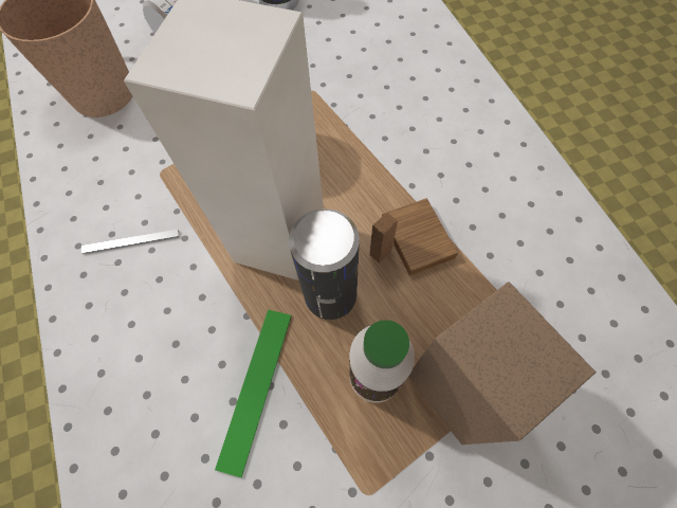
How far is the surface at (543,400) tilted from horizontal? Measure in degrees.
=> 0 degrees
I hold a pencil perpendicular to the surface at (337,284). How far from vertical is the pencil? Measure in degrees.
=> 90 degrees
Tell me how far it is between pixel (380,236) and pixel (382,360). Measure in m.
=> 0.153 m
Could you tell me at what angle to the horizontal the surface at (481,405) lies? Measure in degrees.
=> 90 degrees
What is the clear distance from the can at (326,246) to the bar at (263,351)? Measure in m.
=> 0.018 m
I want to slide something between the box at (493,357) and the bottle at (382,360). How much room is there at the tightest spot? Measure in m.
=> 0.006 m
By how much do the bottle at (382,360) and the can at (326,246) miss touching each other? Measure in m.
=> 0.040 m
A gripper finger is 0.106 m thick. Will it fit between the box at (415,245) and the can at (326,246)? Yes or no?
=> no
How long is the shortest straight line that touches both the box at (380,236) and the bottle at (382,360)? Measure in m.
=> 0.092 m
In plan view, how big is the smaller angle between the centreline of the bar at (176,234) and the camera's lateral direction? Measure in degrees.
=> 11 degrees
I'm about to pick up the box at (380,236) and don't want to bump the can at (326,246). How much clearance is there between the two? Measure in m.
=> 0.034 m
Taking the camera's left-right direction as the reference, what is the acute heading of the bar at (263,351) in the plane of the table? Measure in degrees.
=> 76 degrees
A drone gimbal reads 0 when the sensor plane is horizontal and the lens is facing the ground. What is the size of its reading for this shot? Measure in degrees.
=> 24 degrees
